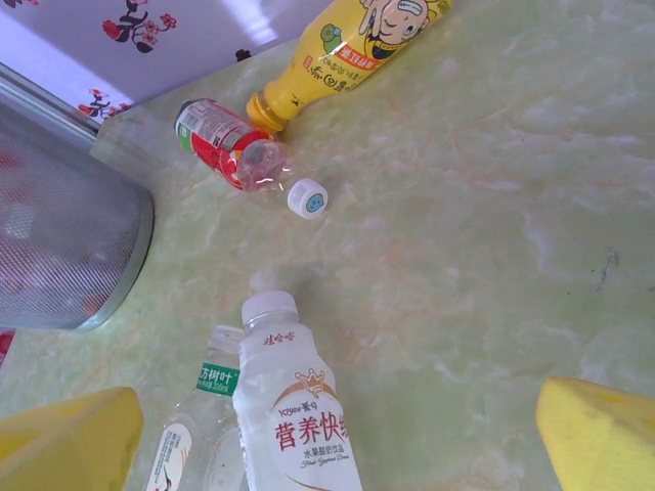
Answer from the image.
Prompt: Is the closest approach of the TCP's axis to the yellow bottle at (348, 52) within 1 inch?
1: Yes
2: No
Response: 2

Prompt: Is the closest approach of the TCP's axis to the loose white cap at (308, 197) within 0.9 inches?
1: Yes
2: No
Response: 2

Prompt: Is the closest approach of the TCP's axis to the red-labelled bottle at (226, 143) within 2 inches?
1: No
2: Yes
Response: 1

Prompt: Tell me the gap between the fingertips and the white-labelled bottle at (298, 419).
1: 5.7 inches
2: 10.9 inches
Response: 1

Prompt: how much further does the gripper need to advance to be level with the yellow bottle at (348, 52)
1: 11.9 inches
2: 18.8 inches
Response: 1

Prompt: How much more must the gripper move forward for its fingers to be level with the loose white cap at (308, 197)?
1: 9.3 inches
2: 6.2 inches
Response: 1

Prompt: Tell me whether the jaws would still fall short of the red-labelled bottle at (226, 143) once pushed 20 inches along their axis.
1: No
2: Yes
Response: 1

